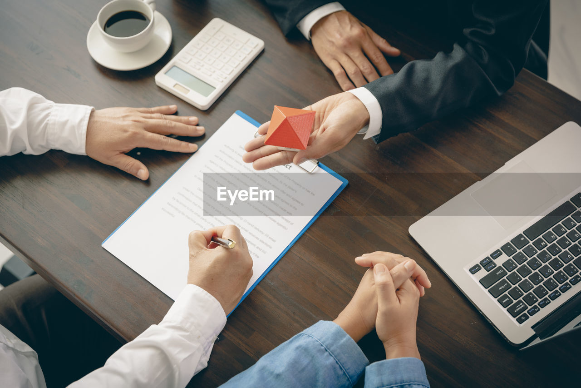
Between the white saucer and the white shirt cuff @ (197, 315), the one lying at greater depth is the white saucer.
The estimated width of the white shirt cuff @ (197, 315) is 0.073 m.
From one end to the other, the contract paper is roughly 0.332 m.
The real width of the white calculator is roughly 0.094 m.
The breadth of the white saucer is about 0.131 m.
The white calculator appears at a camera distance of 0.733 m.
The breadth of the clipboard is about 0.213 m.
